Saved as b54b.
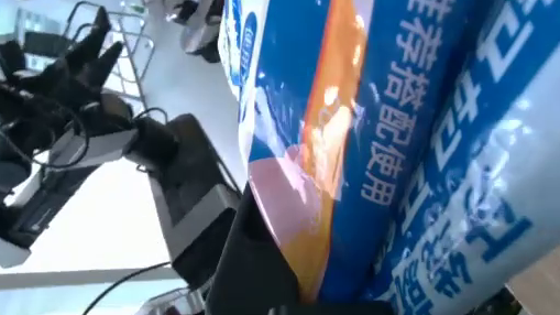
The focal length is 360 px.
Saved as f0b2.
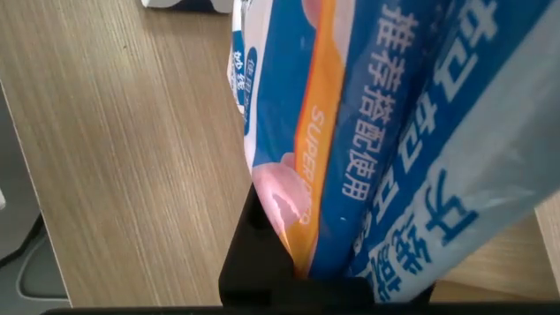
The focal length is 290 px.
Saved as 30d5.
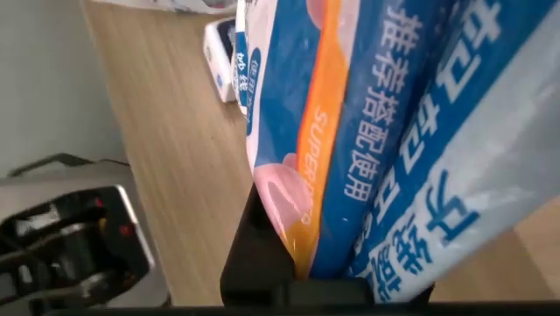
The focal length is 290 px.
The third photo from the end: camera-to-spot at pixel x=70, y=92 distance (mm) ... 514
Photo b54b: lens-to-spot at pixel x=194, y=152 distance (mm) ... 612
